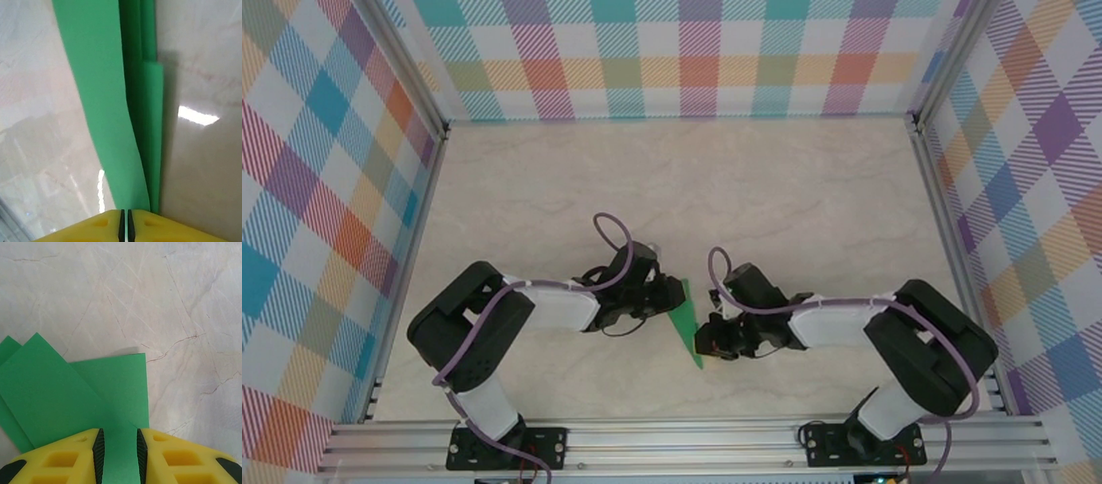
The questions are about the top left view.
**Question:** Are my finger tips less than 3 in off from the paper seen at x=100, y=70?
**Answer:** yes

